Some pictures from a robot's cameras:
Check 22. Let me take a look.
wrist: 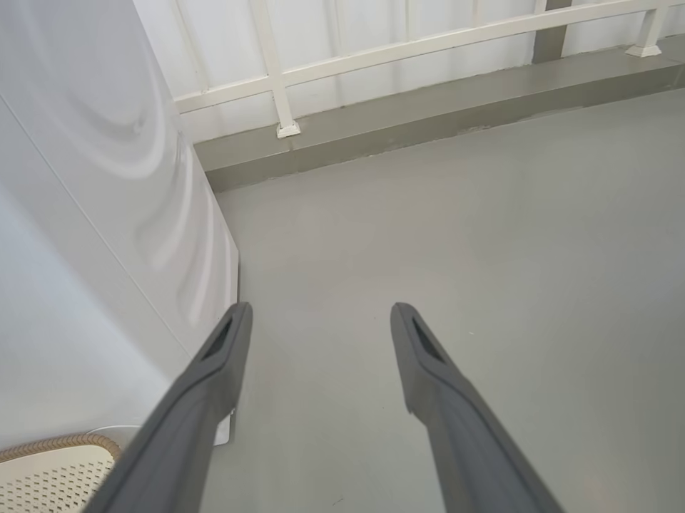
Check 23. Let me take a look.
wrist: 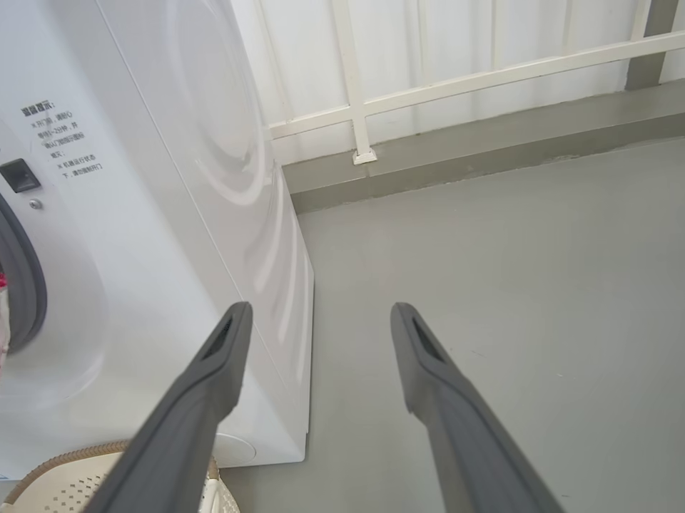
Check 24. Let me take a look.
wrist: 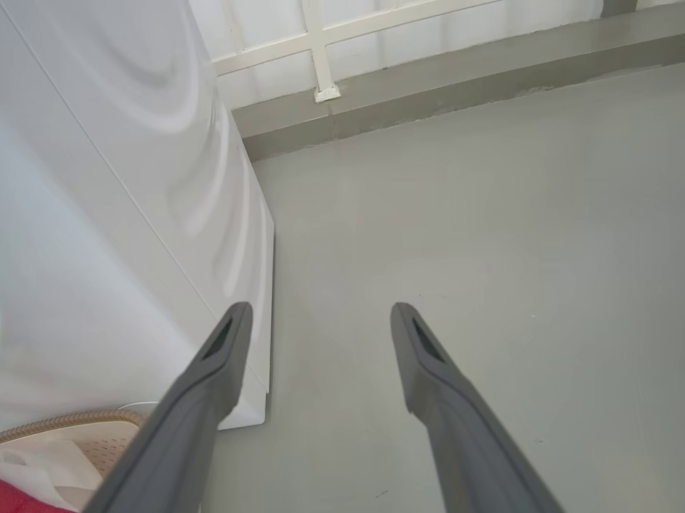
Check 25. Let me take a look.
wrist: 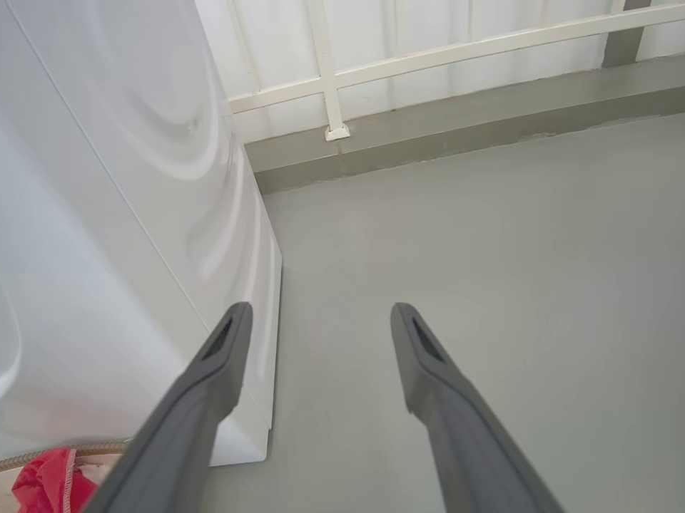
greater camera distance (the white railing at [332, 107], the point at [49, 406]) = white railing at [332, 107]
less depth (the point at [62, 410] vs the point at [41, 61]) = point at [41, 61]
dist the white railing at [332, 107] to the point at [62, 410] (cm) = 83.6
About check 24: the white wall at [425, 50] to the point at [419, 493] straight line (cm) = 104.2
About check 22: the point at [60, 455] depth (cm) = 34.8
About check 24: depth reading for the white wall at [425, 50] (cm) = 98.8
